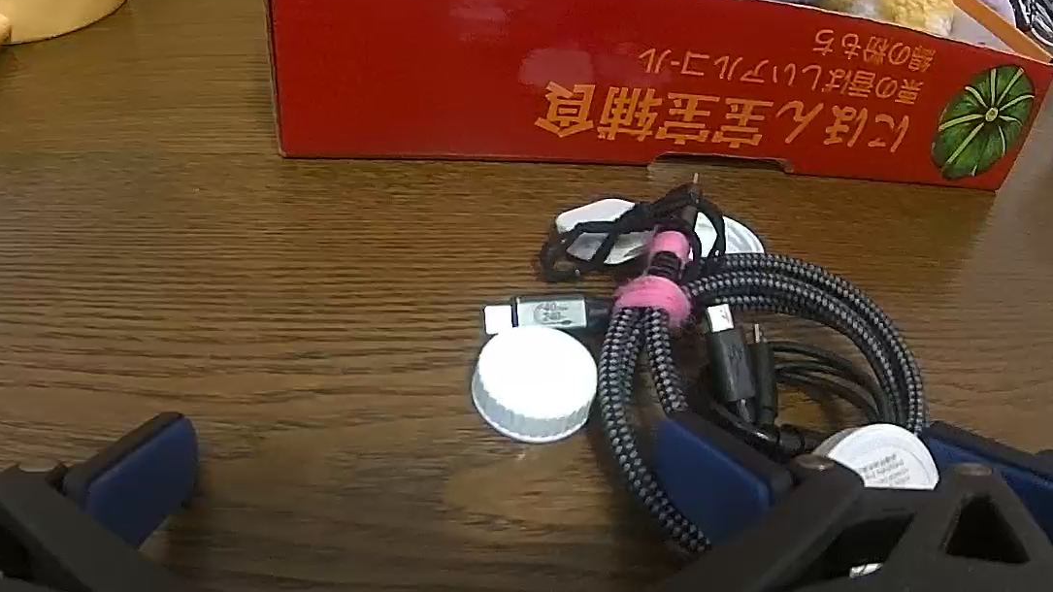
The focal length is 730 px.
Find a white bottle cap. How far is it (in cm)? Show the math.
Pixel: (536, 382)
Edge pixels: (475, 369), (593, 398)
Size in pixels = √((593 - 475)² + (398 - 369)²) = 122 px
Actual size ≈ 2.9 cm
Depth = focal length · actual size / size in pixels = 730 · 2.9 / 122 = 17.4 cm
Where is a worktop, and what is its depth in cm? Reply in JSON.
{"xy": [46, 279], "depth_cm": 19.7}
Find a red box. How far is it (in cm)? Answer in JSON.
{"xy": [628, 84], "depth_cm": 23.0}
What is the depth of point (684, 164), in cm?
25.8
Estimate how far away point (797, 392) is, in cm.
17.6
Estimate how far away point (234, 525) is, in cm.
14.4
